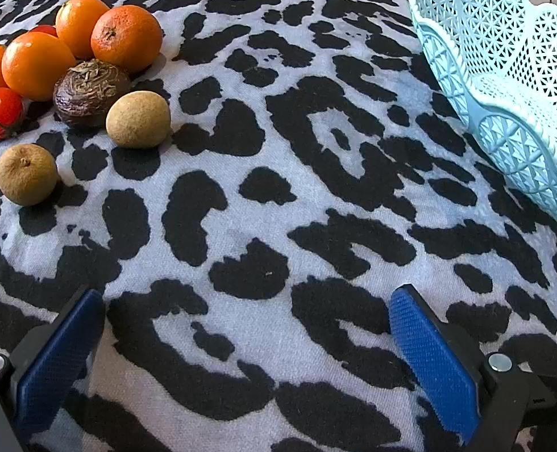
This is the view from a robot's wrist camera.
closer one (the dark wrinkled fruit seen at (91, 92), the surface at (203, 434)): the surface at (203, 434)
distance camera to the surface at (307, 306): 4.4in
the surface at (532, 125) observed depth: 3.3in
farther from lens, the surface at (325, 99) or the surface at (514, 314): the surface at (325, 99)
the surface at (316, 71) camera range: 6.8in
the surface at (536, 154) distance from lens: 3.6in
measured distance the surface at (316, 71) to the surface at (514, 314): 5.9in
